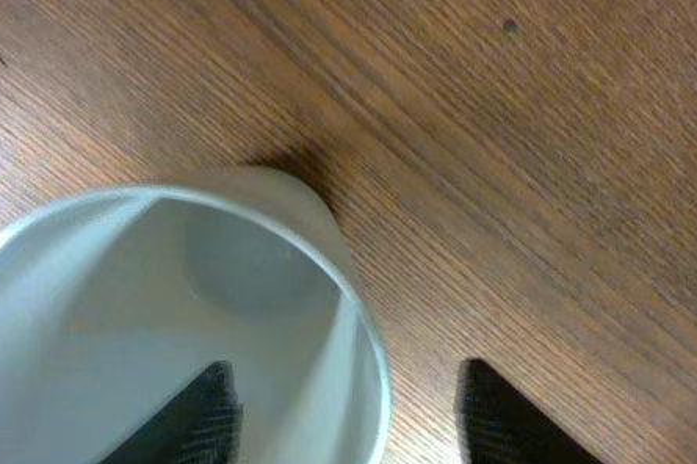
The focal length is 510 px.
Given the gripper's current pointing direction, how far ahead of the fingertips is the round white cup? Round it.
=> 6 cm
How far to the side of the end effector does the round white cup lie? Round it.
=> left 6 cm
